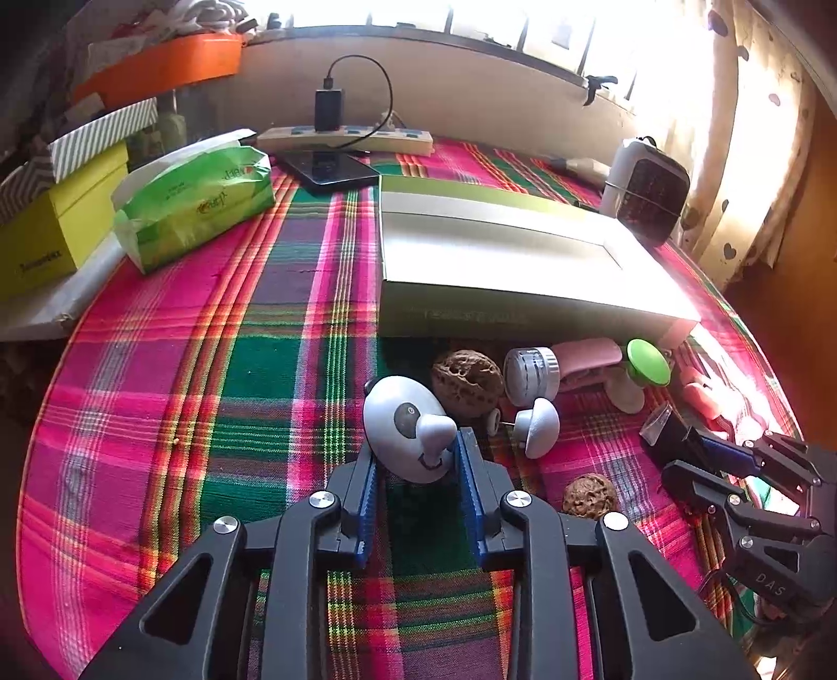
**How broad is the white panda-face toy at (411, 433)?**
Somewhere near 4.1 centimeters.

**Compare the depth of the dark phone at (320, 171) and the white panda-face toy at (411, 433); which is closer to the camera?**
the white panda-face toy

